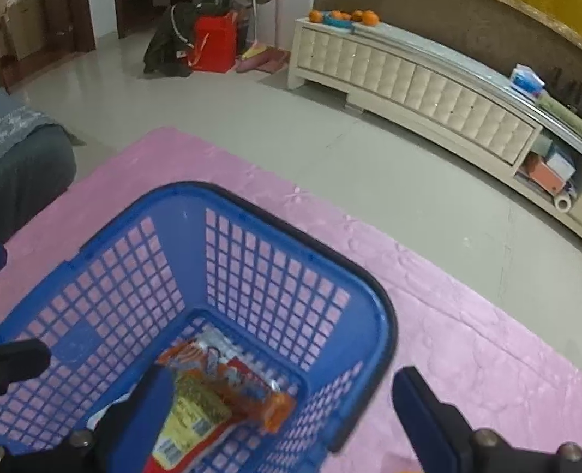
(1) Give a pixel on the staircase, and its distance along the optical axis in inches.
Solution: can't see any staircase
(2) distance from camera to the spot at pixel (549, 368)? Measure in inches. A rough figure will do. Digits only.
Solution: 11
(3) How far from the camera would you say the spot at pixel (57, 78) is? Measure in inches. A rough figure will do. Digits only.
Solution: 69
